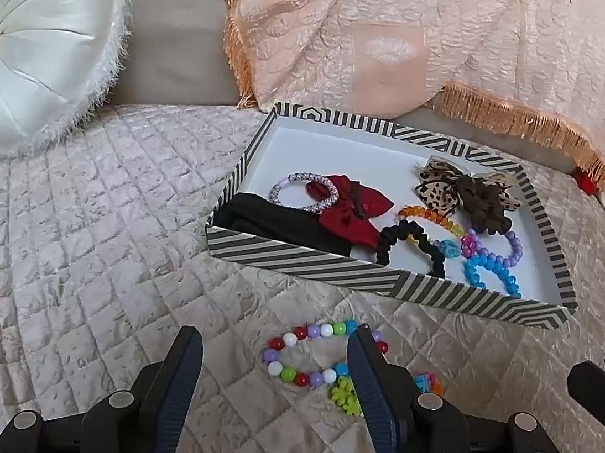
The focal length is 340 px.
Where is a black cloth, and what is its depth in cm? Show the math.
Pixel: (251, 214)
Edges: (221, 207), (331, 232)
Span in the image = √((331 - 221)² + (232 - 207)²) = 113 px
Real span ≈ 8.5 cm
Distance = focal length · real span / span in the image = 340 · 8.5 / 113 = 25.6 cm
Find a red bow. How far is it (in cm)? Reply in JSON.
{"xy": [359, 204], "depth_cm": 28.5}
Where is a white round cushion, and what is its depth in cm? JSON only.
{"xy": [33, 37], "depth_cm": 29.3}
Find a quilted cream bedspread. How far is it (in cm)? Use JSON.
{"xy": [79, 251], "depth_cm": 27.3}
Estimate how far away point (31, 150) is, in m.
0.370
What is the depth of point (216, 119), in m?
0.437
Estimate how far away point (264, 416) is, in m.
0.192
